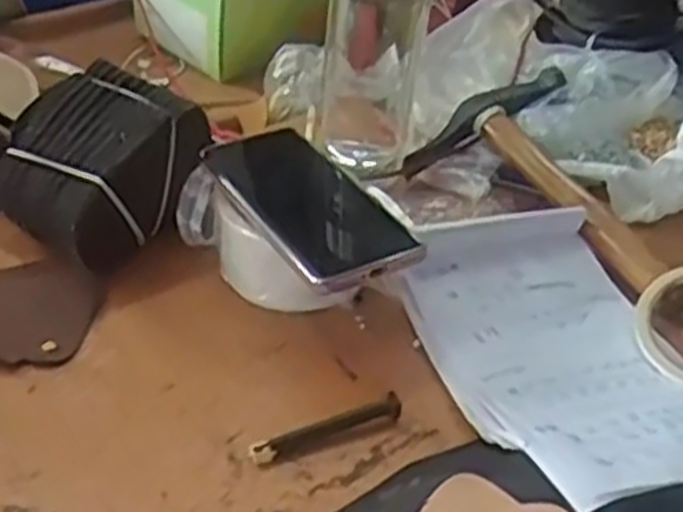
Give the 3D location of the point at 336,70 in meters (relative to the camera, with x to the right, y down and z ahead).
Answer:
(-0.004, -0.133, 0.681)

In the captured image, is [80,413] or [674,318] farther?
[674,318]

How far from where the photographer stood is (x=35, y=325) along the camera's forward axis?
57.9 cm

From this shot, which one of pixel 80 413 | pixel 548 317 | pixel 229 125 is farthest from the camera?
pixel 229 125

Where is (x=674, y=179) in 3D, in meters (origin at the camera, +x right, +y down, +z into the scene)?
(0.231, -0.053, 0.670)

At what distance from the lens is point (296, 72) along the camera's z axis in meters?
0.83

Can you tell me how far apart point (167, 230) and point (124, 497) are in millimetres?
215

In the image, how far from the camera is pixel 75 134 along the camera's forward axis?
0.62 m

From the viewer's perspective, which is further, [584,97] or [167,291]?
[584,97]

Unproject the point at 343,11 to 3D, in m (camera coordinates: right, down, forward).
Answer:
(0.001, -0.167, 0.648)

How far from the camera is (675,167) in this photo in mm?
664

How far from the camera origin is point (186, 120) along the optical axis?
61.3cm

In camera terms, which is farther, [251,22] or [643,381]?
[251,22]

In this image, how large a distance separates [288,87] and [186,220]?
0.817 ft

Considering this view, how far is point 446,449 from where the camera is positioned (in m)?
0.50

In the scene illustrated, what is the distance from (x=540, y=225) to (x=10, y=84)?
47.3 centimetres

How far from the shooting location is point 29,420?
20.35 inches

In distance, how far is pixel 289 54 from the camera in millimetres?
839

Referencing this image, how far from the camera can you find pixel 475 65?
0.80 meters

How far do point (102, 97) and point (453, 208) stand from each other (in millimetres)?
260

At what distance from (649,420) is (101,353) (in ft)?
1.03

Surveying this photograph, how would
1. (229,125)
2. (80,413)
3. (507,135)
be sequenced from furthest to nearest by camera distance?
(229,125) > (507,135) > (80,413)

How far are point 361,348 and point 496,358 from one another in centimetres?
8.0
